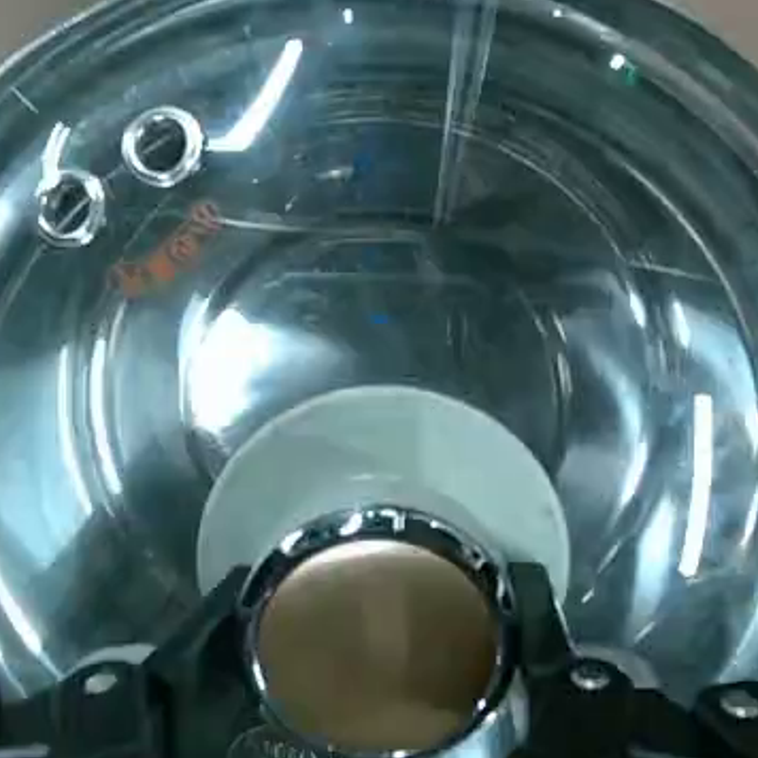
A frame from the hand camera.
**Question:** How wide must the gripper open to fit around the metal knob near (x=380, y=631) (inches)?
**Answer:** 1.5 inches, roughly.

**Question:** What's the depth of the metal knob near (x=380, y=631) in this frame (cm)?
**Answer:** The depth is 13.0 centimetres.

